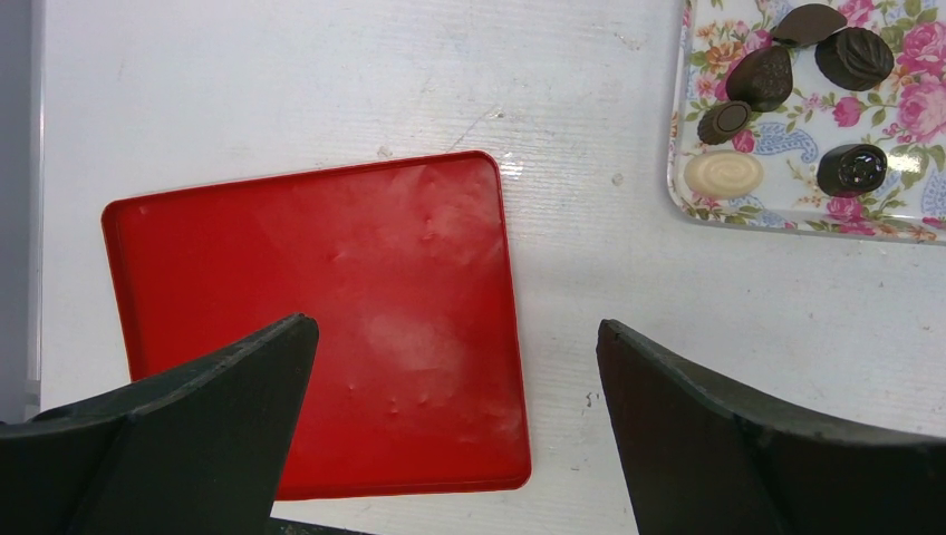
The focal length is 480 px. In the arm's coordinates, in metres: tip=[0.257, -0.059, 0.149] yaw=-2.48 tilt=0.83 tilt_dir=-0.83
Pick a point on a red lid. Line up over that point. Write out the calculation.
Red lid: pixel (363, 245)
Where the gripper would land: (485, 289)
Gap right in the picture ~ -0.074 m
Gap up in the picture ~ 0.026 m
Picture right, in the arm's axes = (cos(yaw), sin(yaw)) = (cos(-2.48), sin(-2.48)) = (-0.789, -0.614)
Picture up, in the arm's axes = (-sin(yaw), cos(yaw)) = (0.614, -0.789)
Move = gap right * picture right + gap up * picture up = -0.074 * (-0.789, -0.614) + 0.026 * (0.614, -0.789) = (0.074, 0.025) m
New position = tip + move = (0.257, -0.059) + (0.074, 0.025) = (0.331, -0.034) m
Length of the move = sqrt(0.074**2 + 0.025**2) = 0.078 m
Lined up already (within 0.02 m)? 0.078 >= 0.02, so no
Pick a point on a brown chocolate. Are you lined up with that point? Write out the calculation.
Brown chocolate: pixel (760, 80)
Where the gripper would land: (485, 289)
Gap right in the picture ~ 0.144 m
Gap up in the picture ~ 0.111 m
Picture right, in the arm's axes = (cos(yaw), sin(yaw)) = (cos(-2.48), sin(-2.48)) = (-0.789, -0.614)
Picture up, in the arm's axes = (-sin(yaw), cos(yaw)) = (0.614, -0.789)
Move = gap right * picture right + gap up * picture up = 0.144 * (-0.789, -0.614) + 0.111 * (0.614, -0.789) = (-0.045, -0.176) m
New position = tip + move = (0.257, -0.059) + (-0.045, -0.176) = (0.212, -0.235) m
Length of the move = sqrt((-0.045)**2 + (-0.176)**2) = 0.182 m
Lined up (within 0.02 m)? 0.182 >= 0.02, so no
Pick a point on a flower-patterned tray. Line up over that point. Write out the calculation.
Flower-patterned tray: pixel (891, 116)
Where the gripper would land: (485, 289)
Gap right in the picture ~ 0.218 m
Gap up in the picture ~ 0.095 m
Picture right, in the arm's axes = (cos(yaw), sin(yaw)) = (cos(-2.48), sin(-2.48)) = (-0.789, -0.614)
Picture up, in the arm's axes = (-sin(yaw), cos(yaw)) = (0.614, -0.789)
Move = gap right * picture right + gap up * picture up = 0.218 * (-0.789, -0.614) + 0.095 * (0.614, -0.789) = (-0.114, -0.209) m
New position = tip + move = (0.257, -0.059) + (-0.114, -0.209) = (0.143, -0.268) m
Length of the move = sqrt((-0.114)**2 + (-0.209)**2) = 0.238 m
Lined up already (within 0.02 m)? 0.238 >= 0.02, so no
